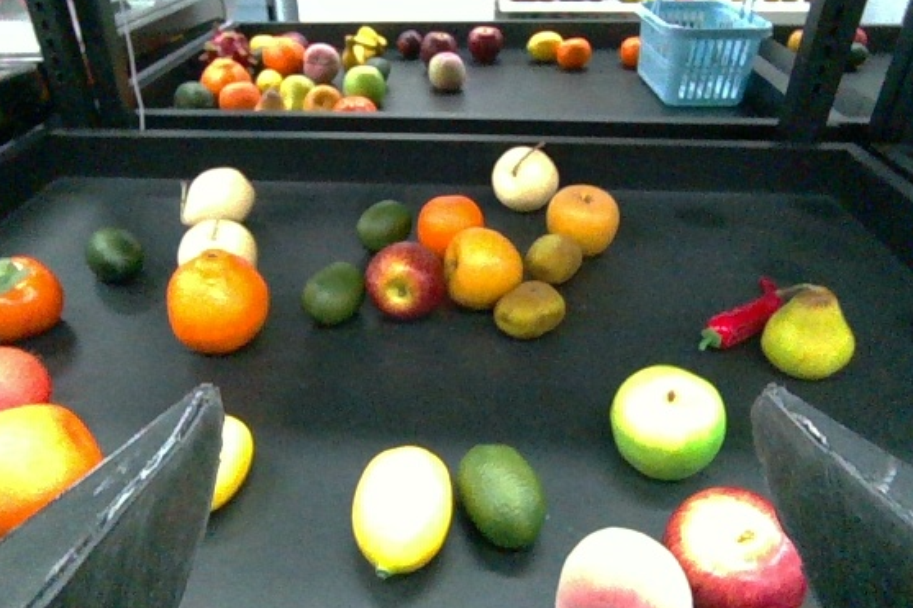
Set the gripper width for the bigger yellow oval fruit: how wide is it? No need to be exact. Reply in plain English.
About 7 centimetres across.
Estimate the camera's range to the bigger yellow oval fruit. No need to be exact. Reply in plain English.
Close to 44 centimetres.
